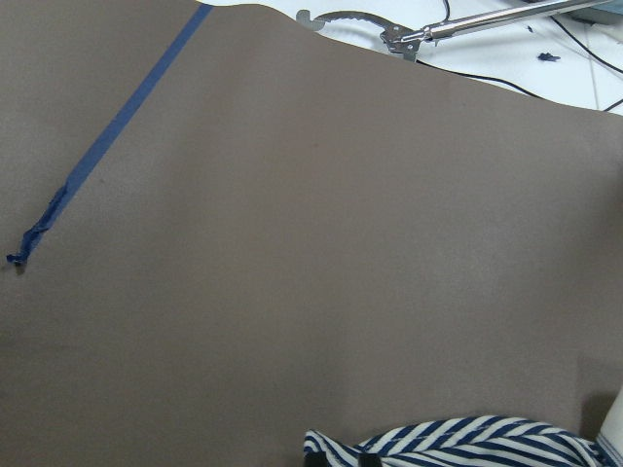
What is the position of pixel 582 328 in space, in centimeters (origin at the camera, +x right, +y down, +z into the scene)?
(14.9, 5.1, 24.9)

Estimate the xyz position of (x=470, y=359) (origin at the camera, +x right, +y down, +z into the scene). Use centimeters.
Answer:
(8.1, 6.3, 23.0)

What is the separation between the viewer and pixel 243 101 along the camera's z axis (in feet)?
1.002

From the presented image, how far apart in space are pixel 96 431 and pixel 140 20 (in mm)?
285

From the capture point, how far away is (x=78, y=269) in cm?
22.6

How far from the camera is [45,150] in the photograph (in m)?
0.261

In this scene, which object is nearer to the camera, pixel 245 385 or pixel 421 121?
pixel 245 385

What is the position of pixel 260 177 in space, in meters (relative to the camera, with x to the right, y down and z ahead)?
(-0.031, -0.035, 0.273)

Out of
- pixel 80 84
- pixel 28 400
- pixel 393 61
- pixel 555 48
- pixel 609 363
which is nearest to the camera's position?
pixel 28 400

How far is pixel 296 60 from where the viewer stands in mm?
336

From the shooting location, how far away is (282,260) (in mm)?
245

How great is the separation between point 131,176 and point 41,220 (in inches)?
2.04

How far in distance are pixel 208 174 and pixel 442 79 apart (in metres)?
0.200

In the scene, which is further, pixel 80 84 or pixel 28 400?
pixel 80 84

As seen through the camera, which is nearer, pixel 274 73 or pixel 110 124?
pixel 110 124

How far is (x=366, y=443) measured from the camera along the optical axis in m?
0.200

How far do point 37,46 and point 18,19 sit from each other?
33 mm

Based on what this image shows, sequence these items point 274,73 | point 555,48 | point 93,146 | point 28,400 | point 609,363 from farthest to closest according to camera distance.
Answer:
point 555,48
point 274,73
point 93,146
point 609,363
point 28,400

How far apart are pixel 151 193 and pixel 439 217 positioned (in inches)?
6.71

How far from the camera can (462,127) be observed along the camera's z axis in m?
0.324

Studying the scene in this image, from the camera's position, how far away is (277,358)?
8.51 inches

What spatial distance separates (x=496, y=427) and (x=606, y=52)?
60.9 centimetres

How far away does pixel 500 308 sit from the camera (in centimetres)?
24.8
